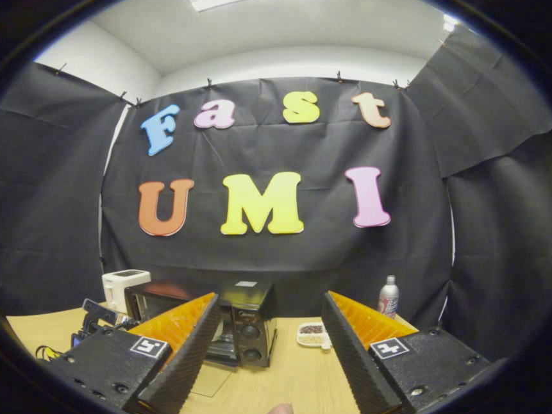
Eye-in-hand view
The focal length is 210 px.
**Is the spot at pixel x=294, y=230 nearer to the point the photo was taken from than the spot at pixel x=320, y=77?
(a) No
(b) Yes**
(b) Yes

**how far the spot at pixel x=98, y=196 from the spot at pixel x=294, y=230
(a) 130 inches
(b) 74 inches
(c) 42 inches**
(c) 42 inches

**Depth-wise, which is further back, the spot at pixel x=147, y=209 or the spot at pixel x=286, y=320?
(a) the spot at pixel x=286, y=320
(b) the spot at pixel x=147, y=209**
(b) the spot at pixel x=147, y=209

